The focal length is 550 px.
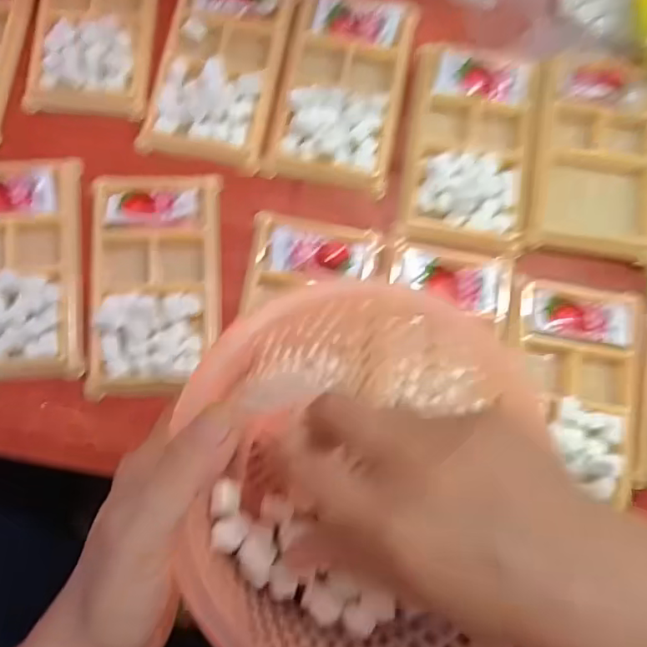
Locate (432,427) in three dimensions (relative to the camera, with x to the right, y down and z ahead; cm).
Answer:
(3.7, 3.7, 20.0)

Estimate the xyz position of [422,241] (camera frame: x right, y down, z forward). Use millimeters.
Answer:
(59, -50, 367)

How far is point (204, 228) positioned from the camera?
33.7 centimetres

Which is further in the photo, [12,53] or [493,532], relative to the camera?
[12,53]

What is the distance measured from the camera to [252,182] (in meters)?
0.362

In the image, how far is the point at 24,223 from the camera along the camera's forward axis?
31.9 cm

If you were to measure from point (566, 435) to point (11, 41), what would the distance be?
16.53 inches

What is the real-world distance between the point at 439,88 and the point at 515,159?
6.7 cm

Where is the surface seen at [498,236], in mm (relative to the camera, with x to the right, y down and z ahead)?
(105, -52, 369)

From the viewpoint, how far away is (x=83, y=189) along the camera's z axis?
1.107 ft

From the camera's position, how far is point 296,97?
36.3 cm

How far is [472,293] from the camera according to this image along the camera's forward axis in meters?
0.354

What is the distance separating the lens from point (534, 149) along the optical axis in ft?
1.281

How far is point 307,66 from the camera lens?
1.243 ft

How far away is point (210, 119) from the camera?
35.6 centimetres

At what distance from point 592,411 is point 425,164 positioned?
18.0 centimetres

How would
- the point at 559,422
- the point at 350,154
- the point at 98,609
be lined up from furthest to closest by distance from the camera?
the point at 350,154 → the point at 559,422 → the point at 98,609

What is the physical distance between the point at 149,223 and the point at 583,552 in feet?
0.906

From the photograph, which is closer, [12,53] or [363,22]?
[12,53]

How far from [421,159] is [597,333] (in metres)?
0.149

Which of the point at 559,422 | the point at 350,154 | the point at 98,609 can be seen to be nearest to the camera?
the point at 98,609

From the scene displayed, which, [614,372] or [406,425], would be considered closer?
[406,425]

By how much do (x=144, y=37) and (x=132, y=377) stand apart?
223 millimetres
